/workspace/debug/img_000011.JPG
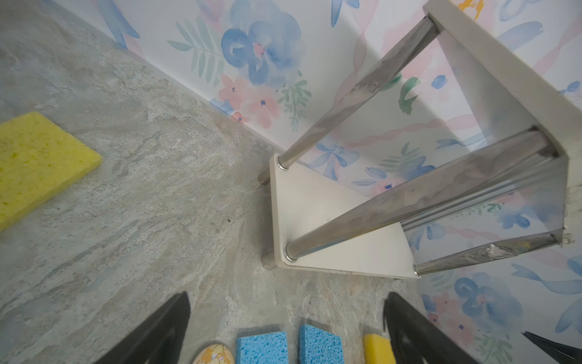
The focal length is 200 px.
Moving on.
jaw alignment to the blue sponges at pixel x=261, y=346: left 1 inch and down 8 inches
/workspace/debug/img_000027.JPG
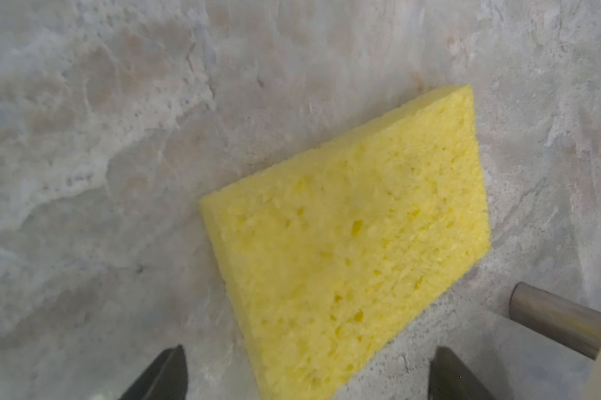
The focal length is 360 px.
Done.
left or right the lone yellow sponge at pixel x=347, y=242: right
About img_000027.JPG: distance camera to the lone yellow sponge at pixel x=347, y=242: 5 inches
